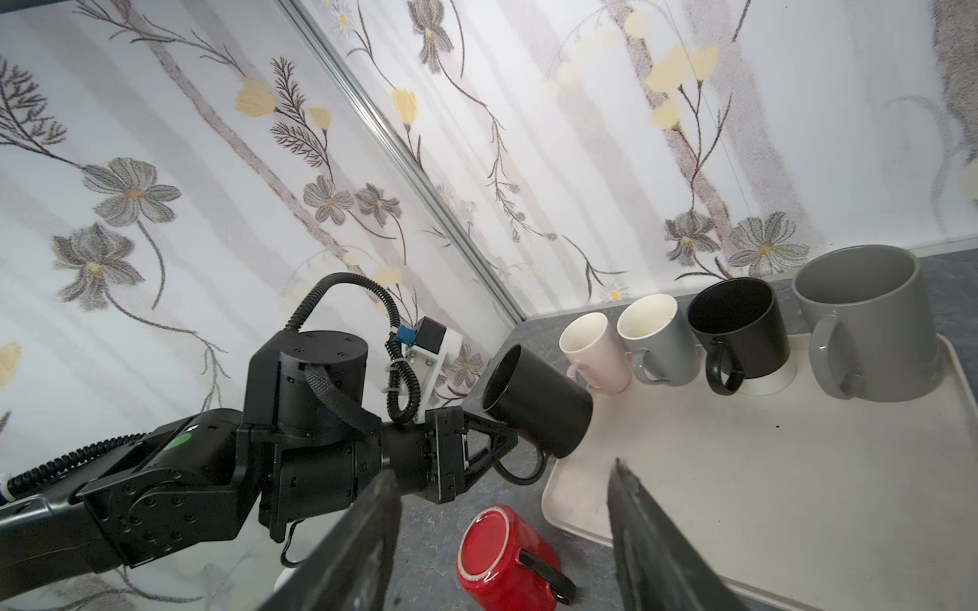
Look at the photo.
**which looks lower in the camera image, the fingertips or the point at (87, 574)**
The point at (87, 574) is lower in the camera image.

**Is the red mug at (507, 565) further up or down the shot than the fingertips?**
In the shot, the red mug at (507, 565) appears further down.

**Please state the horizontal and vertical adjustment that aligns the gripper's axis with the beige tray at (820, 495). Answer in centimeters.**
The sideways and vertical offset from the gripper's axis to the beige tray at (820, 495) is 27.6 centimeters right and 18.7 centimeters down.

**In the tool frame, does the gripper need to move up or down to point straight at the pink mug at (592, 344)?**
For pointing at the pink mug at (592, 344), the required vertical shift in gripper coordinates is down.

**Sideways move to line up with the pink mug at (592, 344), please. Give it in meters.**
0.129 meters right to line up with the pink mug at (592, 344).

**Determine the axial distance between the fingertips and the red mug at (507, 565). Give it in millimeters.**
134 millimeters.

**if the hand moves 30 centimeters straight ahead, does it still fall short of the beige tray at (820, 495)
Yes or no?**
No

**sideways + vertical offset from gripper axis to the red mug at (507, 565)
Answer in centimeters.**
The alignment correction needed for the red mug at (507, 565) in gripper coordinates is 0.9 centimeters right and 29.0 centimeters down.

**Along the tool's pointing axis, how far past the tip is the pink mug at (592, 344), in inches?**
Close to 13.3 inches.

